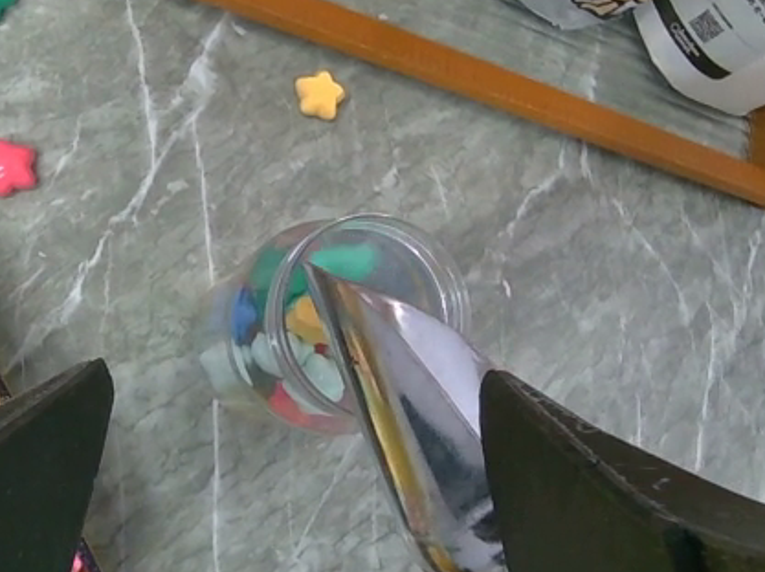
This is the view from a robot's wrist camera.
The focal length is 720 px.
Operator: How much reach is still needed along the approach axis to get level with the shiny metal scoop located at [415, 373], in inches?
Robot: 0.4 in
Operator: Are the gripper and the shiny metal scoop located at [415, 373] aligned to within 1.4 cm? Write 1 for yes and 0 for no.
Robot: 0
